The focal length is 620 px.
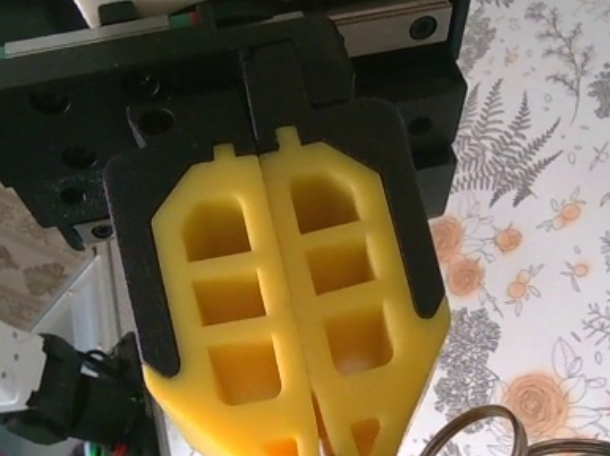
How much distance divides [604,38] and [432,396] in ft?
0.92

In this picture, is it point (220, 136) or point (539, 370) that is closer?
point (220, 136)

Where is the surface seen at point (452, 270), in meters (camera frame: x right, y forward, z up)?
(0.106, 0.440, -0.031)

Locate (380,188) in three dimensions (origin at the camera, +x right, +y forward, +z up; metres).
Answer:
(0.013, 0.105, 0.007)

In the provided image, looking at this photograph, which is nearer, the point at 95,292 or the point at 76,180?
the point at 76,180

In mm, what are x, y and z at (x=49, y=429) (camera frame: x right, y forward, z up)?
(-229, 546, -181)

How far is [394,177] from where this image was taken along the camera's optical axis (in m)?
0.10

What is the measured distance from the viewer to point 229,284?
10.0 cm

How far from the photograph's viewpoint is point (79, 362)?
0.59 meters

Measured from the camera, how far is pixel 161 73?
11.3cm

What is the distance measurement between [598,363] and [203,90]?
30.9 cm

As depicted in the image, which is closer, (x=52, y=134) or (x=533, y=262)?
(x=52, y=134)

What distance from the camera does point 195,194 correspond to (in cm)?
10.3

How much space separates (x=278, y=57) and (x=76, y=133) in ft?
0.14

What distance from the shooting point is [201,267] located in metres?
0.10

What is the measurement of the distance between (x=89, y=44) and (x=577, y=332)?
33.0 centimetres

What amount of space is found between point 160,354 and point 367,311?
0.109 ft

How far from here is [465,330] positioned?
412mm

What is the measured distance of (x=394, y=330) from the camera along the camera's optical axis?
9.9 cm

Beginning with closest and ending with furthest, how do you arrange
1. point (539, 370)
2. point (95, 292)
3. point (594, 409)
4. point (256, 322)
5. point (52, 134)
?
point (256, 322)
point (52, 134)
point (594, 409)
point (539, 370)
point (95, 292)

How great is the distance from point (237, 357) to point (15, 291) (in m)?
0.89

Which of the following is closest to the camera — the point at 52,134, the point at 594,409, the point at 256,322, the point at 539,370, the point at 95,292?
the point at 256,322

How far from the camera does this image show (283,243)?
0.333 ft
